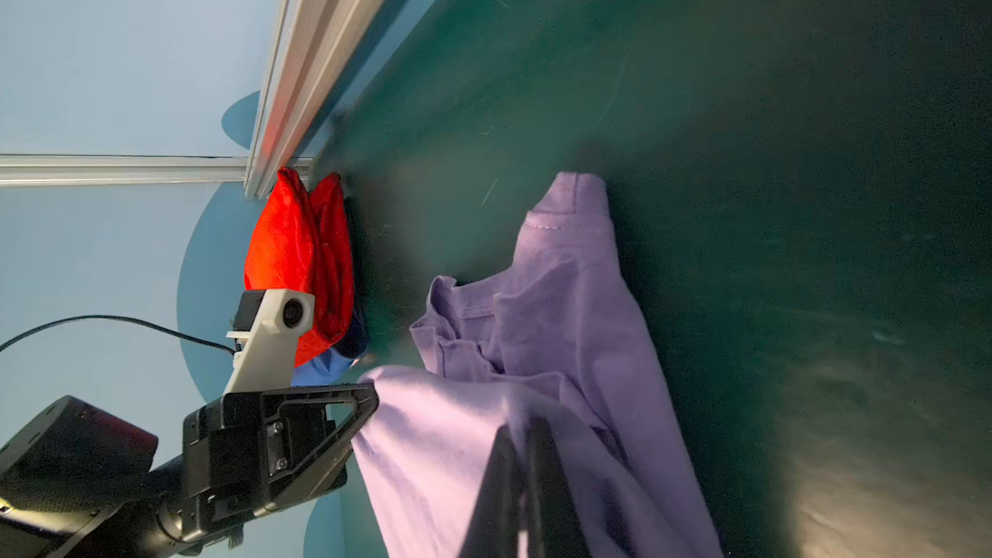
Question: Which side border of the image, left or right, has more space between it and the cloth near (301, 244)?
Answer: Right

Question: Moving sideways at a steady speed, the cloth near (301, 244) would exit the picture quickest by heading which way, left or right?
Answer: Left

